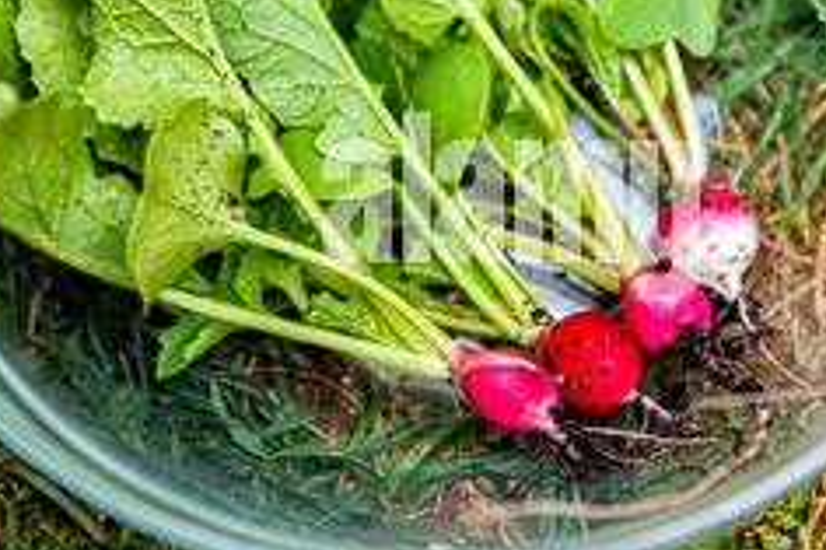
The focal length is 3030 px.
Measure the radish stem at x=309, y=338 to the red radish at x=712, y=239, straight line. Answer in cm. 8.6 cm
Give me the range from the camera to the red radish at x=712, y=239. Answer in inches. 24.9 in
